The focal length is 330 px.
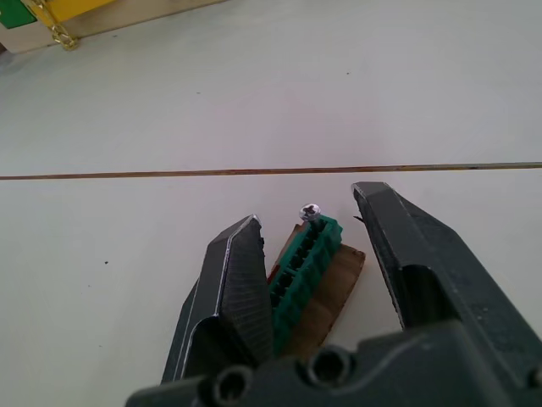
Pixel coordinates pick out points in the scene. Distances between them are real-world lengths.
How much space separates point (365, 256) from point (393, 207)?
43mm

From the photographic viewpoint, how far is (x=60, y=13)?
0.298 m

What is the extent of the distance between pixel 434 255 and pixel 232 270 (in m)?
0.041

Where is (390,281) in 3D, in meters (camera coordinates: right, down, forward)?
(0.024, 0.016, 0.067)

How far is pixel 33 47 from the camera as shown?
0.358m

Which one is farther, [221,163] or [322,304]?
[221,163]

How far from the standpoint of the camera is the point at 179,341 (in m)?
0.064

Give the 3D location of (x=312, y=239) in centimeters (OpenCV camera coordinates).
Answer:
(1.2, 1.2, 10.3)

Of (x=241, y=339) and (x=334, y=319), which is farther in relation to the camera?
(x=334, y=319)

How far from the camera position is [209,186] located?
154 millimetres

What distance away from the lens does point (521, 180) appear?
0.402 feet

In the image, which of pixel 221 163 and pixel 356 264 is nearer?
pixel 356 264

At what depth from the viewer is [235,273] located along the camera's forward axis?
7.4 centimetres

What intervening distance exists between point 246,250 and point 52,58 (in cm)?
36.8

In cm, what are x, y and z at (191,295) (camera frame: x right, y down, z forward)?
(-1.7, 2.0, 7.1)

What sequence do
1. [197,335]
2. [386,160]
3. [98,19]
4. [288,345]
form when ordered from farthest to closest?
[98,19] > [386,160] > [288,345] > [197,335]

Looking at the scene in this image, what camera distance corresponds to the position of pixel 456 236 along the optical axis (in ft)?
0.218

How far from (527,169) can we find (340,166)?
7.1 centimetres

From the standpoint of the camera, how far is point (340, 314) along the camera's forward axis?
10.9 centimetres

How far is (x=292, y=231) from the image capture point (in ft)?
0.389

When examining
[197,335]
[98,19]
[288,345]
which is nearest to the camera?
[197,335]

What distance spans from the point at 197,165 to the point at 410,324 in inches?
4.98

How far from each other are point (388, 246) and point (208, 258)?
0.131 feet
